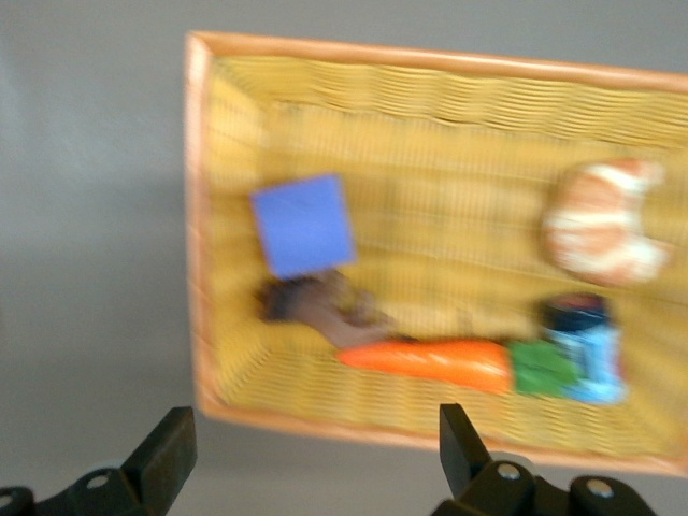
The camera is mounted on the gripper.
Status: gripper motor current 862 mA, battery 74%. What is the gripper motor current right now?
The gripper motor current is 862 mA.

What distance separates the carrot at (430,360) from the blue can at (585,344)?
12.1 cm.

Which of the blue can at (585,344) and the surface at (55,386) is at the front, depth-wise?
The blue can at (585,344).

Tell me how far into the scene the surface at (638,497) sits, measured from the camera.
9.4 cm.

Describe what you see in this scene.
A yellow woven basket with an orange-brown rim sits on a grey surface and holds several objects, including a blue block, a carrot, a croissant and a brown figure. There is also a light blue item with a dark top. Black gripper fingers show at the bottom of the picture, which is a little blurry.

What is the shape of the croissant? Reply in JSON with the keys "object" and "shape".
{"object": "croissant", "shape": "crescent"}

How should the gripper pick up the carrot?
Across the middle of its orange body.

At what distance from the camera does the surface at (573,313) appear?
33.1 cm.

